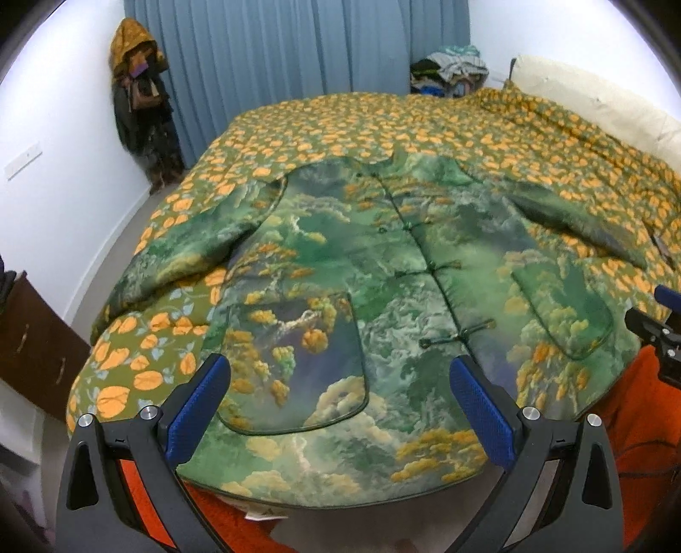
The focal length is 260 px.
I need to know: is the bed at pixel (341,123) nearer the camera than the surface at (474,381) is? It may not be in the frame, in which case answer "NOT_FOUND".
no
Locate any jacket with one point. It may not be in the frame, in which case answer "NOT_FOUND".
(383,298)
